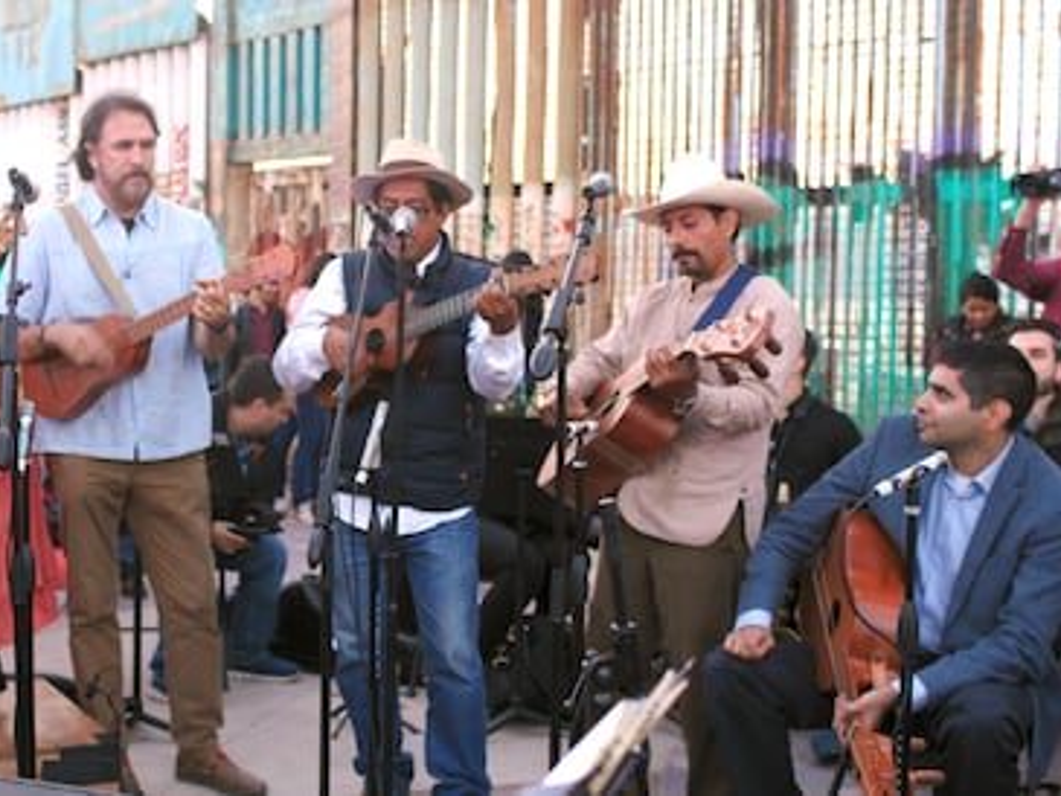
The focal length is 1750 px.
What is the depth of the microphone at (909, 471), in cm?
417.6
